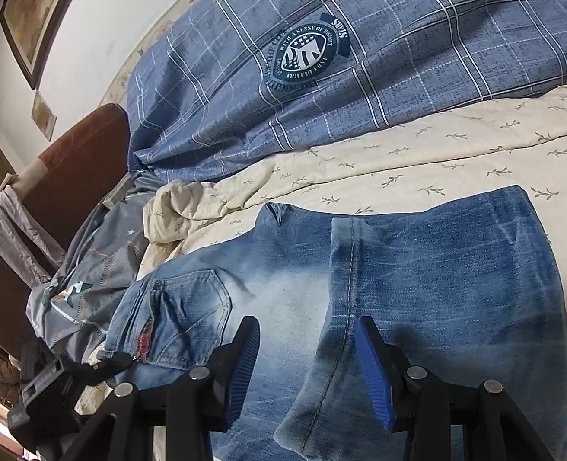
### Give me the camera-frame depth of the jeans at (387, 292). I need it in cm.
15.2cm

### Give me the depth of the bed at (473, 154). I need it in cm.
20.6cm

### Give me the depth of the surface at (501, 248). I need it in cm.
11.5cm

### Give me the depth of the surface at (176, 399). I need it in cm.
6.3cm

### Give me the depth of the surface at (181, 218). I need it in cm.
46.9cm

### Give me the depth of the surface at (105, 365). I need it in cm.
18.1cm

